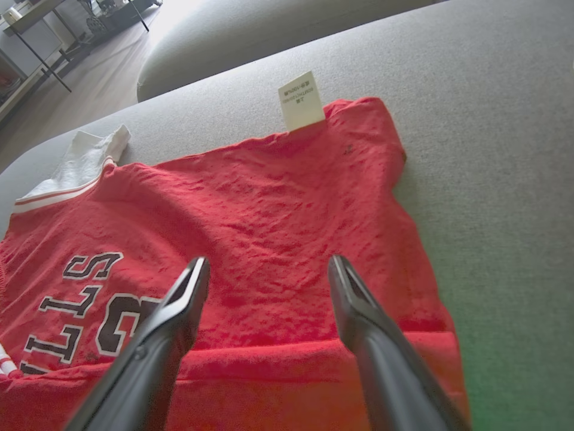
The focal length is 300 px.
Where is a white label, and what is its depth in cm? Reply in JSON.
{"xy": [299, 97], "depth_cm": 19.5}
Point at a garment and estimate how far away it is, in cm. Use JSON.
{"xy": [272, 202], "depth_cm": 19.5}
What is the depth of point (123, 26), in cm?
240.2
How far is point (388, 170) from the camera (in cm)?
15.9
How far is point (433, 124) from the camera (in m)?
0.188
